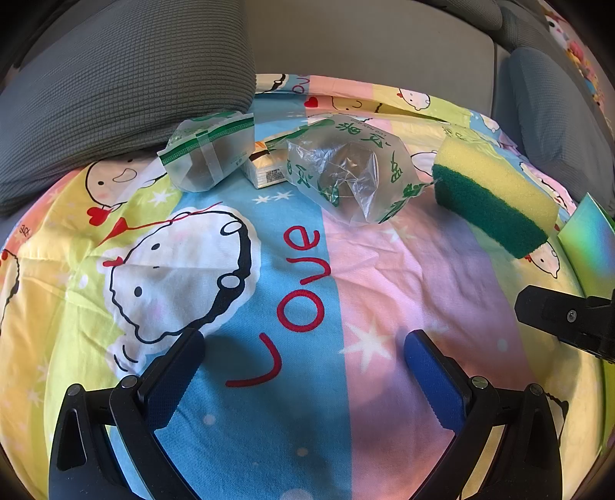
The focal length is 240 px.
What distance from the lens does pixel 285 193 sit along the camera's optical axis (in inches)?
6.90

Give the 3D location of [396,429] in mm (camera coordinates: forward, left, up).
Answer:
(78, -40, -72)

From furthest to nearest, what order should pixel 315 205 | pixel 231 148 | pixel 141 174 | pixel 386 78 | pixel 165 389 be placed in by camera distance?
pixel 386 78
pixel 141 174
pixel 315 205
pixel 231 148
pixel 165 389

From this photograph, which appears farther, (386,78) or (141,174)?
(386,78)

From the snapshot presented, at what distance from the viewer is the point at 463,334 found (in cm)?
10.3

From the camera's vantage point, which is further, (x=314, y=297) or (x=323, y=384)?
(x=314, y=297)

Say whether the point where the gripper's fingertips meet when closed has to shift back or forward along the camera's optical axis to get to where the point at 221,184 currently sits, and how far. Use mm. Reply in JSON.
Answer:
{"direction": "forward", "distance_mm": 52}

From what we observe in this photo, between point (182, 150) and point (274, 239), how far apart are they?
0.082m

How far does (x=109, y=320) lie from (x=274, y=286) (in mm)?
104

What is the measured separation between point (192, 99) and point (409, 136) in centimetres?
28.5

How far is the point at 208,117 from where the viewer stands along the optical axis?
130 mm

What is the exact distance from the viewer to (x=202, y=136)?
0.119 metres

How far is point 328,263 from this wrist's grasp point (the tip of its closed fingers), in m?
0.037

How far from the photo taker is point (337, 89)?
1.132ft

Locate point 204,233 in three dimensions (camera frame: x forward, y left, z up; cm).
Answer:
(14.5, 6.6, 1.9)

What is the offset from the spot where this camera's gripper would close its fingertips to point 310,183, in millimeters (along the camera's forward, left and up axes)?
(8, -4, 83)

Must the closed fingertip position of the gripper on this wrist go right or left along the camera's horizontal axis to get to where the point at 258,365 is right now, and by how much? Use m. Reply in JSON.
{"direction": "left", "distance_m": 0.021}

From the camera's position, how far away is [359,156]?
0.387 feet

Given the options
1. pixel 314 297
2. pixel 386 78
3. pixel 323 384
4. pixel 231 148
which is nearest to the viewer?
pixel 323 384

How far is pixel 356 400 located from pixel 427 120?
0.457 m

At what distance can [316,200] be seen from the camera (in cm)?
14.7

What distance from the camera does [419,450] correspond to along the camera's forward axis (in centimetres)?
7.0

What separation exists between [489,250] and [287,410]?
173 millimetres

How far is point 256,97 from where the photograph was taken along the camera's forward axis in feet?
1.188

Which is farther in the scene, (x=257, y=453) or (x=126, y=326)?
(x=126, y=326)

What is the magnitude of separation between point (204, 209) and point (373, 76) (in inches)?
16.92

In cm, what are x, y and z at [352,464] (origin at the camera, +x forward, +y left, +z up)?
(7.0, -2.0, -8.3)
